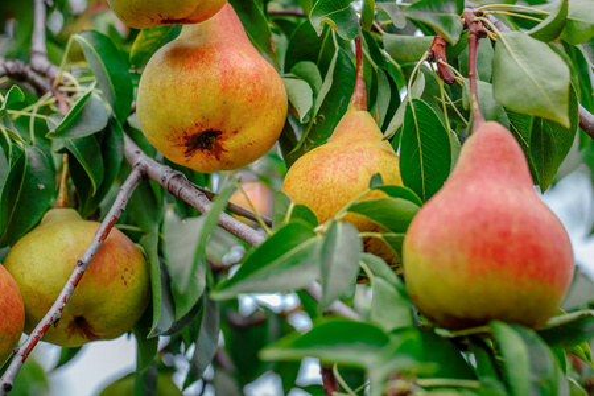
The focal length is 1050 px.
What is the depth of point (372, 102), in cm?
59.1
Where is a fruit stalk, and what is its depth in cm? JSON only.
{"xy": [359, 79], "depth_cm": 55.1}
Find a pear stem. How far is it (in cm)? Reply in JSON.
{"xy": [473, 52], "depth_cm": 46.0}
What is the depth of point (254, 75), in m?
0.521
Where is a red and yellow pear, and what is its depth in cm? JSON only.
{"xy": [487, 238], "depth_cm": 38.1}
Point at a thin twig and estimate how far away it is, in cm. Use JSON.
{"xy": [203, 206], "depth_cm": 52.5}
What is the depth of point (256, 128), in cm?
53.1
